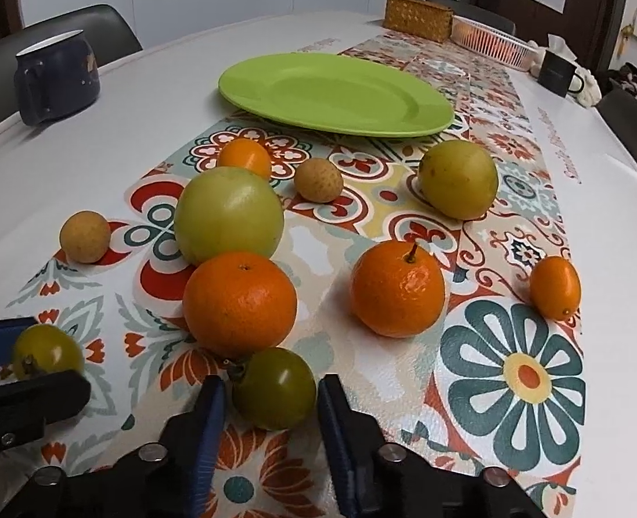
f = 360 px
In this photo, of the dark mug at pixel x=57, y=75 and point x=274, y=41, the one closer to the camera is the dark mug at pixel x=57, y=75.
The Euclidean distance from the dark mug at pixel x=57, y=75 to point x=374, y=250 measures 13 inches.
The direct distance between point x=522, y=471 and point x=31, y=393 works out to 7 inches.
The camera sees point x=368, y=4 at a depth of 62 inches.
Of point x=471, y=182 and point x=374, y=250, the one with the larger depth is point x=471, y=182.
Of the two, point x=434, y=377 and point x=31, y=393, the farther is point x=434, y=377.
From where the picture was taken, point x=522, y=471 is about 4 inches away.
